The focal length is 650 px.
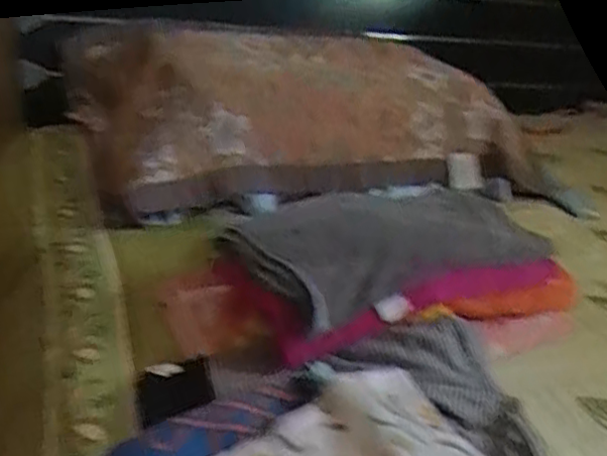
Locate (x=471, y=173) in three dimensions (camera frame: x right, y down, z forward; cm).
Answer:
(26.1, -8.5, 101.0)

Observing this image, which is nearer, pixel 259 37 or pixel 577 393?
pixel 577 393

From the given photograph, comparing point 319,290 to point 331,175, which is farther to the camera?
point 331,175

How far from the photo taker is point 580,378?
62.2 cm

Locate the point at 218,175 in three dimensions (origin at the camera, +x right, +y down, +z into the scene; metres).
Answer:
(-0.108, -0.067, 0.825)

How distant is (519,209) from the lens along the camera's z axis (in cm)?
97.1

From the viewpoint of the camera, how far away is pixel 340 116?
95.0 cm

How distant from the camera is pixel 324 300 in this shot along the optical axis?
55.4cm

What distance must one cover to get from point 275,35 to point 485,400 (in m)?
0.67

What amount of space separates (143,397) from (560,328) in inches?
16.72

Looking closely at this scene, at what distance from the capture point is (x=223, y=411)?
0.46 meters

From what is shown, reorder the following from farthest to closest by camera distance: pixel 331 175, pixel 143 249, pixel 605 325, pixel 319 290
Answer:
1. pixel 331 175
2. pixel 143 249
3. pixel 605 325
4. pixel 319 290

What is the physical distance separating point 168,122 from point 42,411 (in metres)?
0.36

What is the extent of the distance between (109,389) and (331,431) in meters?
0.22

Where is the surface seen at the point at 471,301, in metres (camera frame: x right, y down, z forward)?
(0.160, 0.070, 0.618)

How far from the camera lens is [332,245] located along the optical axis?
1.880 feet

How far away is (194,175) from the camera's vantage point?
0.81 metres

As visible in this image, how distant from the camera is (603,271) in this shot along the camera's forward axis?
2.610ft

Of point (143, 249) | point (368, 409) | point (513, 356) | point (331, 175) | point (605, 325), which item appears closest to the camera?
point (368, 409)

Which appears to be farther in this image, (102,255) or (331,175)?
(331,175)

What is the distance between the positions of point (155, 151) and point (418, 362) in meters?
0.41

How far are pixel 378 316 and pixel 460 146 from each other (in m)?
0.48

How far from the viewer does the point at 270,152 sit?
0.90 metres
